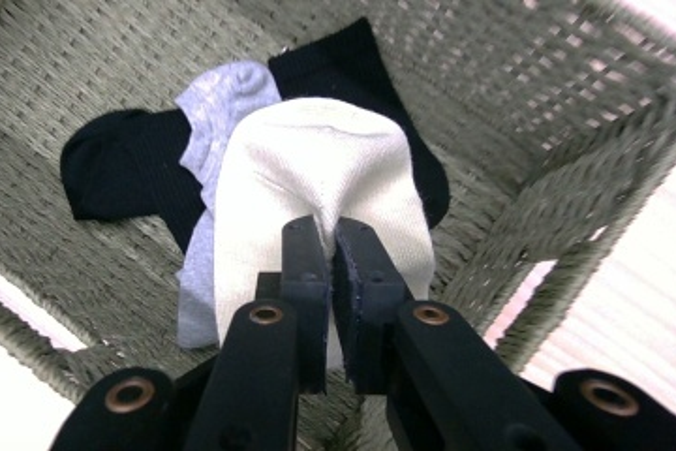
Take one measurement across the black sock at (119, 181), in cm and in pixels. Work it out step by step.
Actual span ≈ 9.2 cm
Edges: (62, 181), (196, 181)
Apparent span = 196 − 62 = 134 px
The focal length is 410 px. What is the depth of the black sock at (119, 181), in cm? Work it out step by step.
Distance from the camera = focal length × actual span / apparent span = 410 × 9.2 / 134 = 28.1 cm
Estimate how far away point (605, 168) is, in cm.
19.1
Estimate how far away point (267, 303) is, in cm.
7.5
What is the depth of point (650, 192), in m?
0.158
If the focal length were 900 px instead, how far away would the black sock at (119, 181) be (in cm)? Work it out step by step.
Distance from the camera = focal length × actual span / apparent span = 900 × 9.2 / 134 = 61.8 cm
